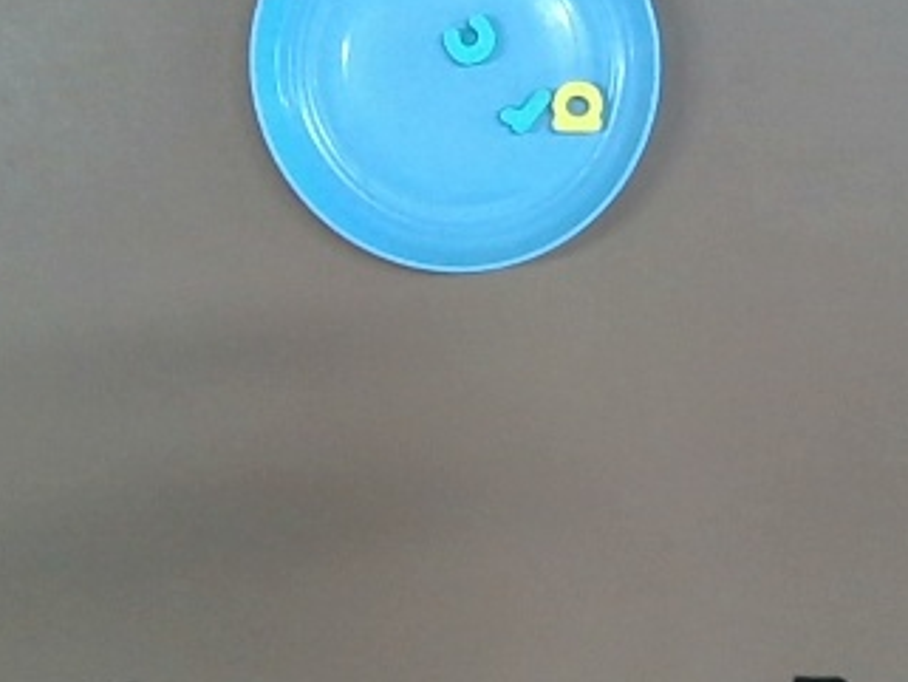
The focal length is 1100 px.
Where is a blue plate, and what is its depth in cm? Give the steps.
Position in the image: (366, 140)
Edge pixels: (250, 63), (660, 63)
Span in pixels = 660 - 250 = 410 px
Actual span ≈ 19.8 cm
Depth = focal length × actual span / span in pixels = 1100 × 19.8 / 410 = 53.1 cm
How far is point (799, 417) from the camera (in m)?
0.579
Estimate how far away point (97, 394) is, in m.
0.588
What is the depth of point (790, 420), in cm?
57.9
